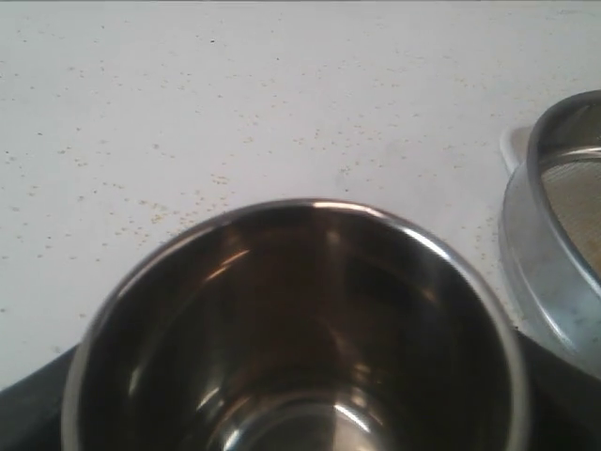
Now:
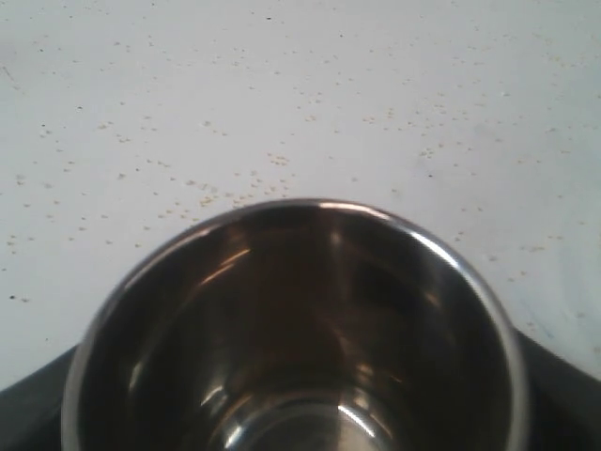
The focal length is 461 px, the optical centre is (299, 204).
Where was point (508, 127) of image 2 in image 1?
[414, 145]
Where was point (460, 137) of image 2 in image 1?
[374, 155]
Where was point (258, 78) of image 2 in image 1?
[203, 102]
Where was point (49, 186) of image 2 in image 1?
[16, 209]
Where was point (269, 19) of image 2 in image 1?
[212, 42]
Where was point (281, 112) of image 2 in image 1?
[222, 134]
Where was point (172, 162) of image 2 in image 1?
[126, 184]
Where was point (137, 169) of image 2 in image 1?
[95, 191]
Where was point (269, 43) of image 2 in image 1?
[213, 67]
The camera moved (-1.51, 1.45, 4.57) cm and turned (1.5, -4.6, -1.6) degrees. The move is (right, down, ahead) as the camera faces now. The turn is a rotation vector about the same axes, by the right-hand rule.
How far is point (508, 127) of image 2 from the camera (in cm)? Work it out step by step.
In image 1: (414, 145)
Lens distortion: small
Without the rotation = (414, 145) rotated by (-1.5, 4.6, 1.6) degrees = (455, 160)
Disparity in x = 455 - 508 = -53 px
Pixels from centre = 455 - 299 = 156 px
Depth = (focal length · move right - pixels from centre · move ahead) / disparity = (461 · (-1.51) - 156 · 4.57) / (-53) = (-696.11 - 712.92) / (-53) = -1409.03 / (-53) = 26.6 cm
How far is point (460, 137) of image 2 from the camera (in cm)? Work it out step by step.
In image 1: (374, 155)
Lens distortion: small
Without the rotation = (374, 155) rotated by (-1.5, 4.6, 1.6) degrees = (414, 169)
Disparity in x = 414 - 460 = -46 px
Pixels from centre = 414 - 299 = 115 px
Depth = (focal length · move right - pixels from centre · move ahead) / disparity = (461 · (-1.51) - 115 · 4.57) / (-46) = (-696.11 - 525.55) / (-46) = -1221.66 / (-46) = 26.6 cm
